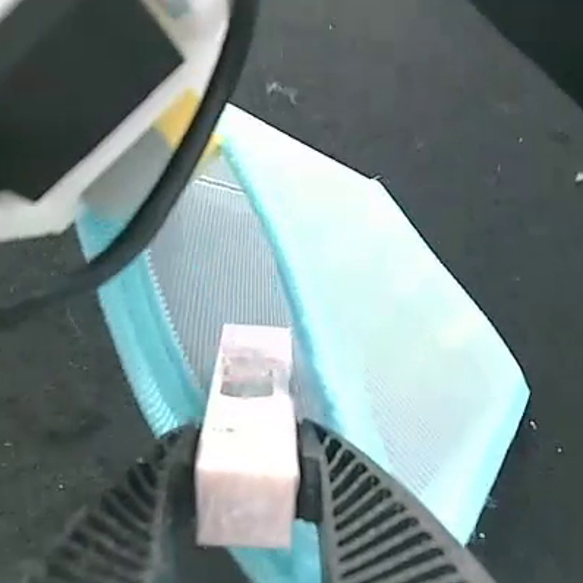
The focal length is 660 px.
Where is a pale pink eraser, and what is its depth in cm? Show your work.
Location: (246, 454)
Opposite edges: (201, 435), (295, 435)
Apparent size = 295 − 201 = 94 px
Actual size ≈ 1.8 cm
Distance from the camera = focal length × actual size ÷ apparent size = 660 × 1.8 ÷ 94 = 12.6 cm
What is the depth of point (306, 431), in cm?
12.9
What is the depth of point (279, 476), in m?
0.12
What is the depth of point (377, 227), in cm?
30.8
